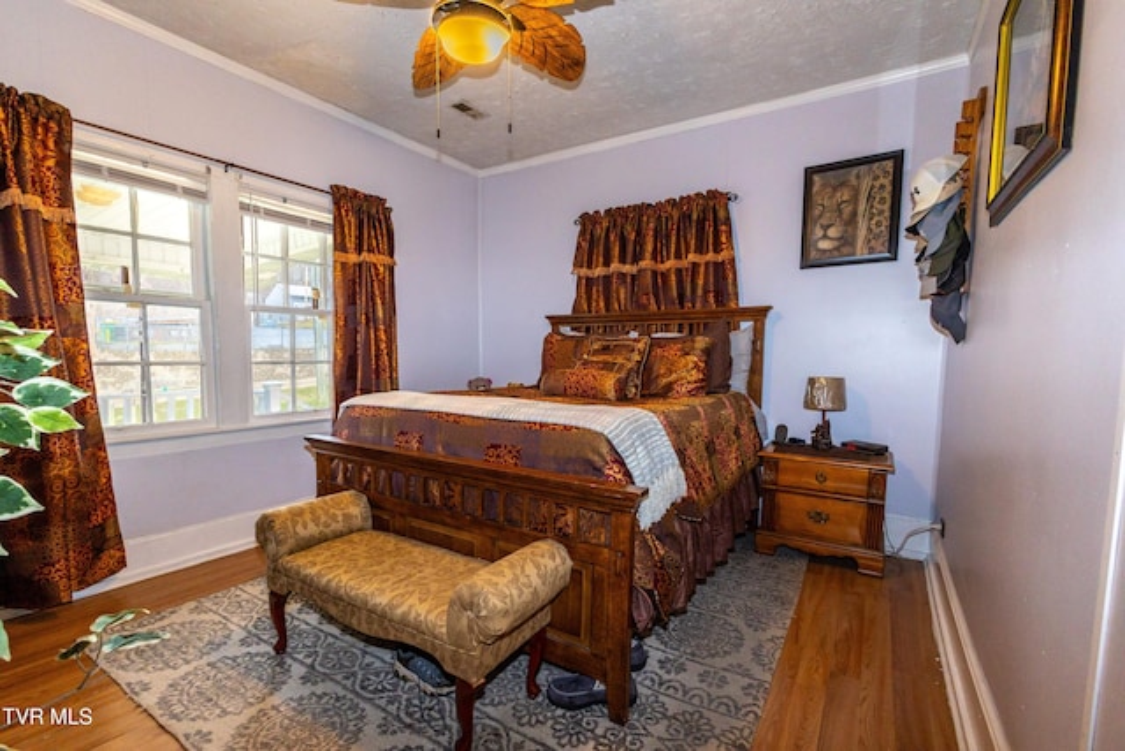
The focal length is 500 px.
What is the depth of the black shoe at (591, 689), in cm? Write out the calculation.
Edge pixels: (545, 691), (637, 691)
Real span across the line of sight ≈ 30.4 cm
Apparent span = 637 - 545 = 92 px
Depth = focal length × real span / apparent span = 500 × 30.4 / 92 = 165.2 cm
